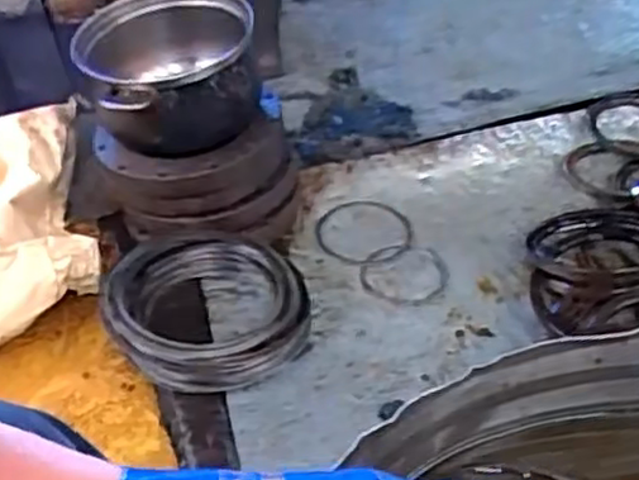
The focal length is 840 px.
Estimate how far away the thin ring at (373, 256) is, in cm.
114.3
